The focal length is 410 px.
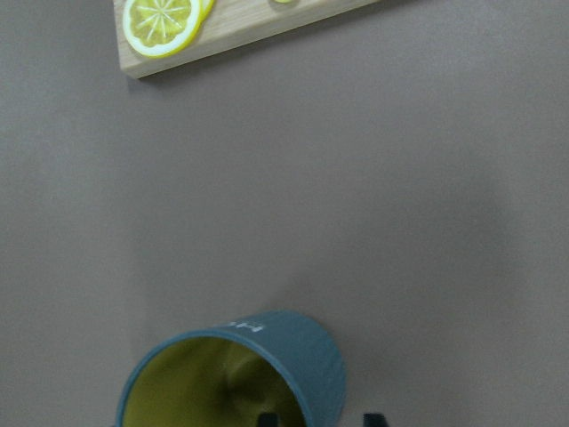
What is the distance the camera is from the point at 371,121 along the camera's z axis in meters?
0.25

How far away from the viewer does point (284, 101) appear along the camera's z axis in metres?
0.27

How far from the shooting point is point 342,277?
0.25 meters

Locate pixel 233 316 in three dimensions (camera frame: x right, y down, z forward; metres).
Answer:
(-0.033, 0.066, 0.262)

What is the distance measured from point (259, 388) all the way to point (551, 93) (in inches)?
9.38

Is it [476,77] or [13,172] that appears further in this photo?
[13,172]

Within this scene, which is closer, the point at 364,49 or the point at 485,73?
the point at 485,73

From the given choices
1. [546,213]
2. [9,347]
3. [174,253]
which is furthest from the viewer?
[9,347]

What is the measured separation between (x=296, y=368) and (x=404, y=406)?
10.3cm

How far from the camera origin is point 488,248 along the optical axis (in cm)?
22.6

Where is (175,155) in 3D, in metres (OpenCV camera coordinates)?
(-0.077, -0.040, 0.286)

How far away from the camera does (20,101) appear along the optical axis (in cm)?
33.1

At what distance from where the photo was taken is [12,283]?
0.31m

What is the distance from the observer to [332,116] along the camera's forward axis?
0.847 feet

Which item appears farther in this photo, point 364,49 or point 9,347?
point 9,347

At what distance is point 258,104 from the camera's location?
27.3 cm

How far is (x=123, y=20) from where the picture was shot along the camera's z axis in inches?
11.06

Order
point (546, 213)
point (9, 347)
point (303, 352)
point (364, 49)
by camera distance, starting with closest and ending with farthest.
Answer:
1. point (303, 352)
2. point (546, 213)
3. point (364, 49)
4. point (9, 347)

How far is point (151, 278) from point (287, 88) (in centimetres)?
15.7

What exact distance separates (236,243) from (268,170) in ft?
0.17

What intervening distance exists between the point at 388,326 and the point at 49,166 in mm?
273

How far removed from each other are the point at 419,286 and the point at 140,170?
0.662 ft

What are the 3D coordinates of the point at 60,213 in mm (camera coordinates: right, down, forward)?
(-169, 1, 308)
